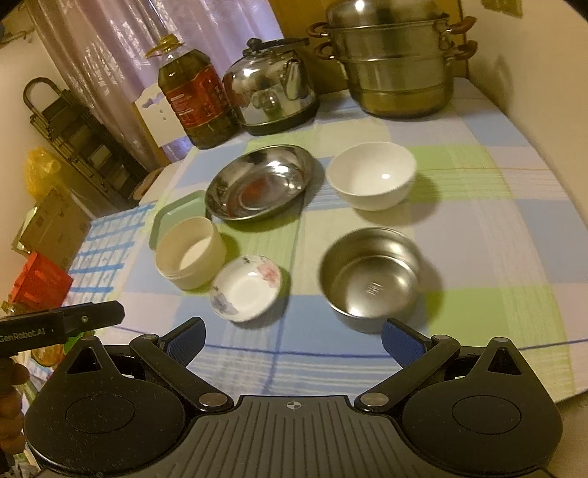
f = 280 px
Prompt: I need the steel bowl at (370,273) at the floral dish at (248,286). Do I move it left or right in the picture?
Response: Left.

Prompt: Moving the steel bowl at (370,273) toward the steel plate at (260,181): is that a move to the left or to the right in this view?
Response: Left.

Prompt: How does the steel plate at (260,181) compare with the steel bowl at (370,273) in distance from the camera? Answer closer or farther.
Response: Farther.

Prompt: With the gripper camera view in mind, would the floral dish at (248,286) be narrower than 0.07 metres? (yes/no)
Response: No.

Prompt: Starting from the steel bowl at (370,273), which way in the image do you go to reach the steel plate at (260,181): up or down?
Response: Up.

Prompt: Does the steel plate at (260,181) need to move down or up in the image so that it reaches the floral dish at (248,286)?
Response: Down.

